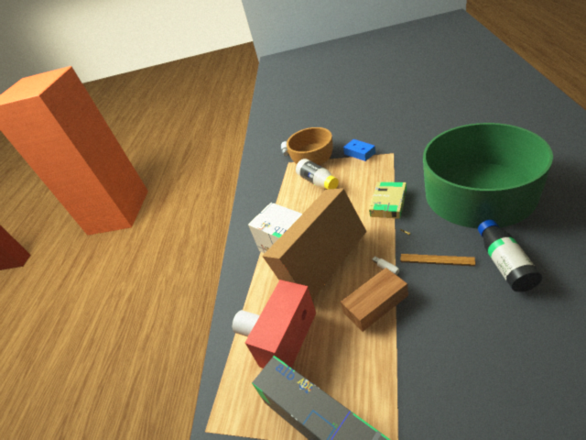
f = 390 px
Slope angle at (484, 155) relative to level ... 86 deg
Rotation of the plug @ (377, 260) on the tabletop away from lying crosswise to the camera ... 46 deg
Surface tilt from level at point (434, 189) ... 87 deg
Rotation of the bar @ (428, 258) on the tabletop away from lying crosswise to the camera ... 15 deg
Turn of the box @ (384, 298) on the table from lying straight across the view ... 34 deg
